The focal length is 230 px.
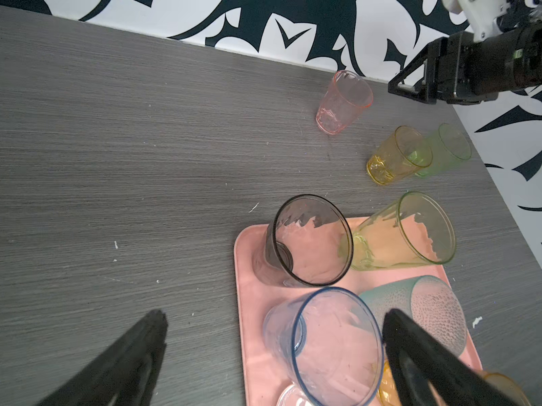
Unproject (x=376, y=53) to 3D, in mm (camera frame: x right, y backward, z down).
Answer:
(276, -578, -367)

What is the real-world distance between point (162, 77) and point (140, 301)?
34.5 cm

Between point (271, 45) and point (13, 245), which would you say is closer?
point (13, 245)

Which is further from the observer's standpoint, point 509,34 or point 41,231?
point 41,231

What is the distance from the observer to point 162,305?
281 mm

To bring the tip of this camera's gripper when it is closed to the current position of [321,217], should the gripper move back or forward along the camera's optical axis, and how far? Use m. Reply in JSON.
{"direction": "forward", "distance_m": 0.153}

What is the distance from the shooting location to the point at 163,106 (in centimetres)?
37.8

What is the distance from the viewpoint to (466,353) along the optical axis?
0.381 m

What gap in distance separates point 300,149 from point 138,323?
392mm

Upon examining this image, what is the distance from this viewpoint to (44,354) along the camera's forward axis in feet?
0.777

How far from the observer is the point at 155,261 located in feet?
0.968

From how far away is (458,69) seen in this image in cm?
24.8

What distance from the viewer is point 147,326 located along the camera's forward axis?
88mm

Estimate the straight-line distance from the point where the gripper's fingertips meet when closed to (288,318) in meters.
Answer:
0.117

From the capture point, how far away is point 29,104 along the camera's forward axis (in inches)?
12.38

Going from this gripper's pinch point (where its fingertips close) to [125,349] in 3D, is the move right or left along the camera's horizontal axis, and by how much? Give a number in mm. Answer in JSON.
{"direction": "left", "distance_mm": 46}

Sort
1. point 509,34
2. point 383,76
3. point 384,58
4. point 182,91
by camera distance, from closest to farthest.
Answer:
point 509,34 < point 182,91 < point 384,58 < point 383,76

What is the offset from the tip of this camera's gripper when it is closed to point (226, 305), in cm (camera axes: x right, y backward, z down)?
(-5.7, -20.6, 7.7)

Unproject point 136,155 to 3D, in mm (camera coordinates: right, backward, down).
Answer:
(-199, -336, -67)

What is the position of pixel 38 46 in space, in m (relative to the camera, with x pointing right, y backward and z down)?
(-0.362, -0.347, -0.228)

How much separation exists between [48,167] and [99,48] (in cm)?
22.0

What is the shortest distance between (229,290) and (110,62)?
0.403 metres

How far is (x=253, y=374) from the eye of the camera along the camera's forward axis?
0.928 ft

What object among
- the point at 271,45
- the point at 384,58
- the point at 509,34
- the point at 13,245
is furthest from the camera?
the point at 384,58

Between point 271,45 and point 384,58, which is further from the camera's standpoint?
point 384,58

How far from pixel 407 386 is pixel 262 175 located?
336 millimetres

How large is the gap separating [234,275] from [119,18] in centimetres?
49.6
